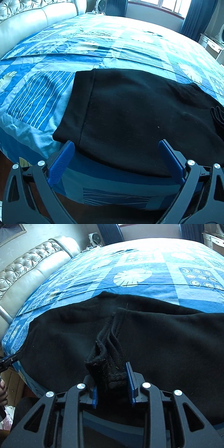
The actual distance between the blue patchwork sheet near (x=30, y=96) and the wide bed near (x=99, y=43) is close to 32.6 centimetres.
Straight-line distance, pixel (x=77, y=136) to the black pants near (x=133, y=112): 9.0 centimetres.
Checking the wide bed near (x=99, y=43) against the black pants near (x=133, y=112), the one with less depth is the black pants.
In this photo, of the blue patchwork sheet near (x=30, y=96) and pixel (x=160, y=107), the one closer to the camera is pixel (x=160, y=107).
